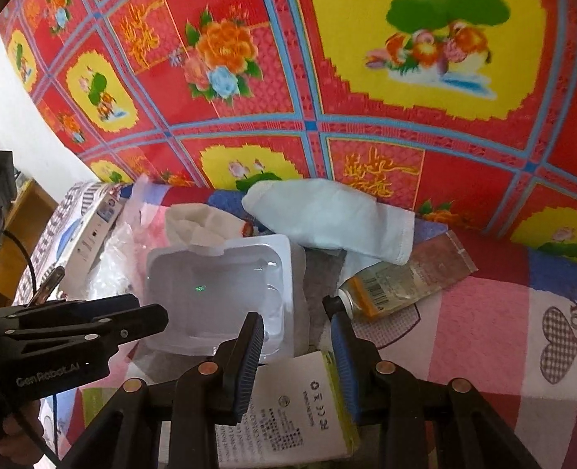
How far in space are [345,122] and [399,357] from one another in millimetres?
150

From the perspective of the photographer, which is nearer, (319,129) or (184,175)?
(319,129)

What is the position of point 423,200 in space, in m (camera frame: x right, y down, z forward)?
(0.101, -0.027, 0.173)

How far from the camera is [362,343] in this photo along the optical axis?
0.296 ft

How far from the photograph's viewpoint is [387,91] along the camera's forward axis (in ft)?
0.385

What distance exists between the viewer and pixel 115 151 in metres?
0.280

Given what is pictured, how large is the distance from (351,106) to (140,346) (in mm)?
245

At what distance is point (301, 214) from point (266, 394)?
0.393 ft

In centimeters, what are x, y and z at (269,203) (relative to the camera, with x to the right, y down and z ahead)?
(-1.4, -2.4, 19.4)

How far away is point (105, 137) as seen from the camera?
0.255 metres

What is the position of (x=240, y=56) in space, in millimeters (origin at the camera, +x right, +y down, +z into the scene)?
(-30, -110, 129)

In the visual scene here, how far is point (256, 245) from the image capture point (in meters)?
0.147

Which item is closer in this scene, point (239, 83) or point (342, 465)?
point (342, 465)

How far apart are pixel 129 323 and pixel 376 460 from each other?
165 mm

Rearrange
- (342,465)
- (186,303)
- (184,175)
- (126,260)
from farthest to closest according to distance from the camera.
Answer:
(184,175) → (126,260) → (186,303) → (342,465)

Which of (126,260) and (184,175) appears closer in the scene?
(126,260)

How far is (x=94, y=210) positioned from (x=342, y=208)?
0.288 m

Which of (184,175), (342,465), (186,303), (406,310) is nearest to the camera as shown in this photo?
(342,465)

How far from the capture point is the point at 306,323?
0.475 feet

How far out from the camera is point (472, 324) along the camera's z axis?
0.128m

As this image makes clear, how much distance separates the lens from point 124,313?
0.123m

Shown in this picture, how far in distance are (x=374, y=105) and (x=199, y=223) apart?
0.157 meters

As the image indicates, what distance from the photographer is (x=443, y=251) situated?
0.161 metres
